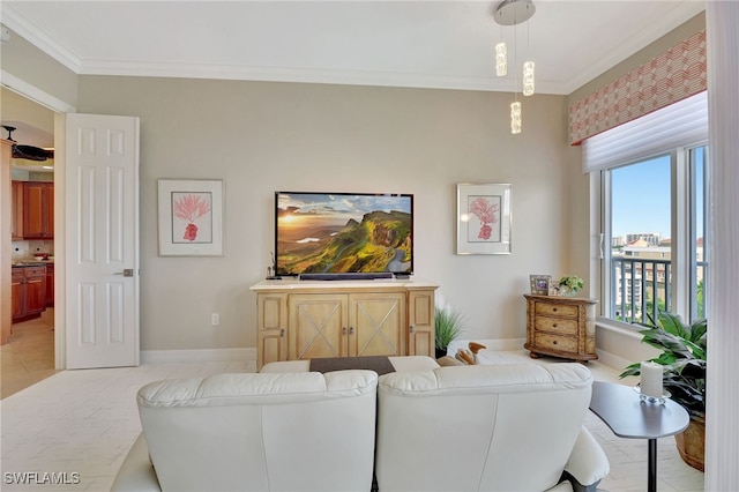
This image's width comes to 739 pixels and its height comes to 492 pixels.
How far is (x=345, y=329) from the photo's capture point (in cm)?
297

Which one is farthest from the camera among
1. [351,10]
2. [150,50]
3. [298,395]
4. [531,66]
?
[150,50]

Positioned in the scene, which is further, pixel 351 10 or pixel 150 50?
pixel 150 50

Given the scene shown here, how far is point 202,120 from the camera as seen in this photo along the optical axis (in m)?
3.45

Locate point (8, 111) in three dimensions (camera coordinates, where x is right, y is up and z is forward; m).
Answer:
(-3.97, 1.48, 3.69)

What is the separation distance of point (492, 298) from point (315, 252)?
2042 millimetres

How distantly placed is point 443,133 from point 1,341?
5705 mm

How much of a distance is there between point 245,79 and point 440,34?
198cm

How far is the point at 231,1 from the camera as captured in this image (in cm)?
246

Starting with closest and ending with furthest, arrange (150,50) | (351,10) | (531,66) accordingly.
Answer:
(531,66)
(351,10)
(150,50)

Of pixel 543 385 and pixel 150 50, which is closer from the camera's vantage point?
pixel 543 385

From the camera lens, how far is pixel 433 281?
12.0 ft

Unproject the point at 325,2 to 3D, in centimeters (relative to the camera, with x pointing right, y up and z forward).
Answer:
(-33, 178, 246)

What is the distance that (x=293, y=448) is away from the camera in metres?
0.98

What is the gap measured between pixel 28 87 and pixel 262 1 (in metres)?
2.14

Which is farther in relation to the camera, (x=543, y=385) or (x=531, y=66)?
(x=531, y=66)

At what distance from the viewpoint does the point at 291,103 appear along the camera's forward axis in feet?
11.6

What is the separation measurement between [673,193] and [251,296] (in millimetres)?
3916

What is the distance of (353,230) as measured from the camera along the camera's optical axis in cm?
353

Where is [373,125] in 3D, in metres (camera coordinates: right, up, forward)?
(0.04, 1.30, 3.62)

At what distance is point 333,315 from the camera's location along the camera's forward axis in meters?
2.97

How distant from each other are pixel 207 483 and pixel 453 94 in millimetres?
3866

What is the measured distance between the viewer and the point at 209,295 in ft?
11.4
